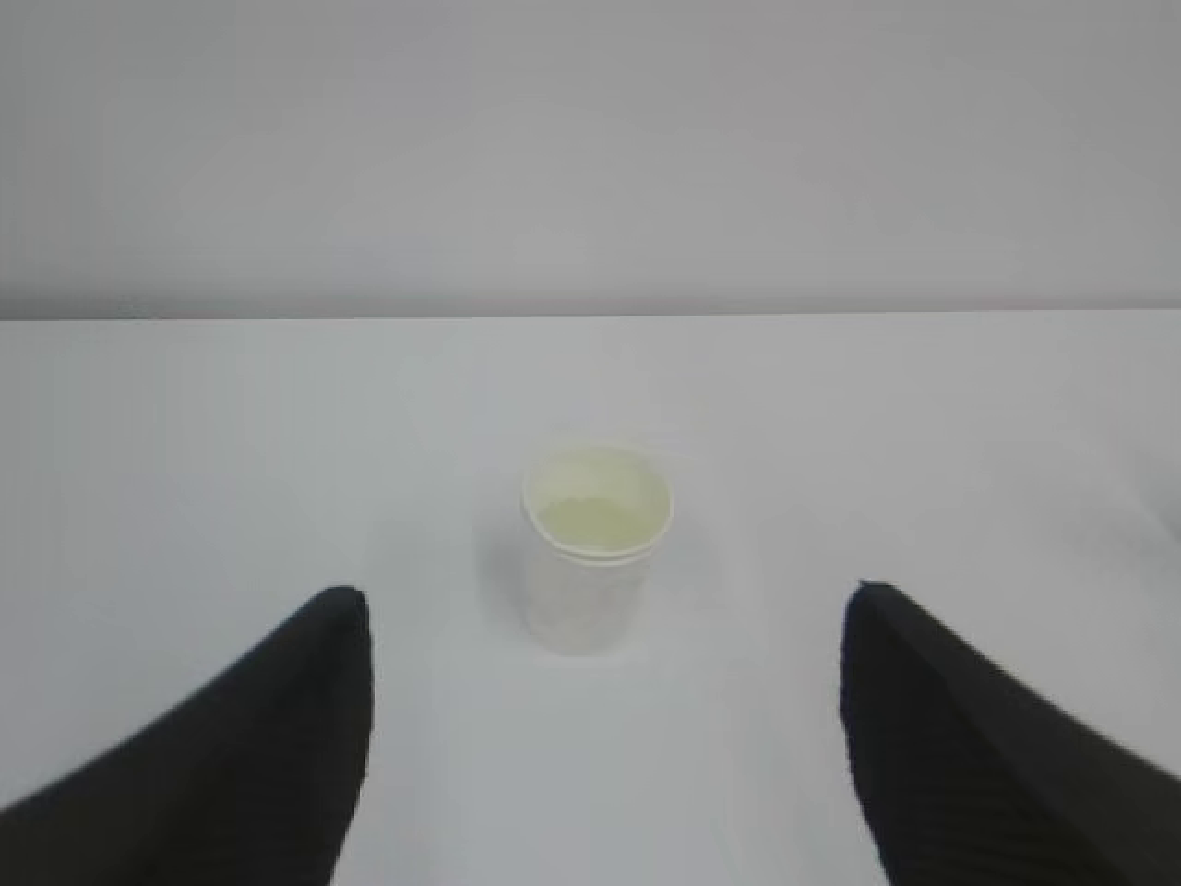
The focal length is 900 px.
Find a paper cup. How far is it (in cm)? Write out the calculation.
Pixel: (596, 502)
Edges: (596, 445), (596, 650)
Size in pixels = 650 - 445 = 205 px
Real size ~ 9.8 cm
Distance from the camera = focal length * real size / size in pixels = 900 * 9.8 / 205 = 43.0 cm
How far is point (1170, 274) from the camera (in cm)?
78.4
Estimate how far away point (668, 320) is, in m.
0.688
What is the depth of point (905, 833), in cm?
9.8
